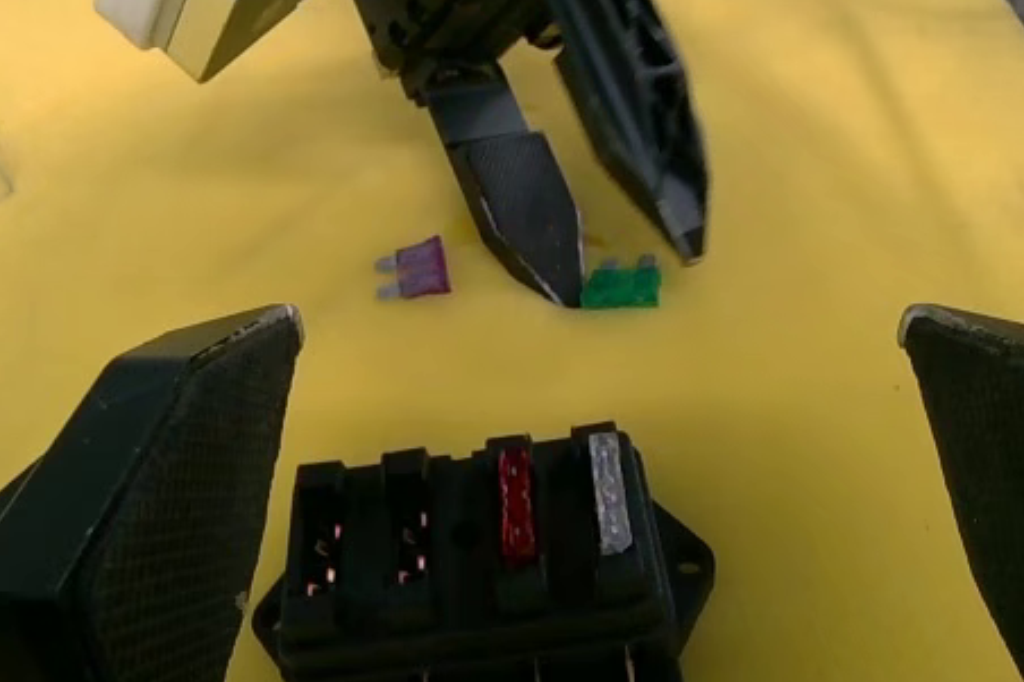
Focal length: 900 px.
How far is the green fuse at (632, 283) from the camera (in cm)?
21.6
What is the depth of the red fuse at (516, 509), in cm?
15.3
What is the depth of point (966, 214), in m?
0.224
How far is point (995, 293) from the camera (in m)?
0.206
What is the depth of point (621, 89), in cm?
18.5
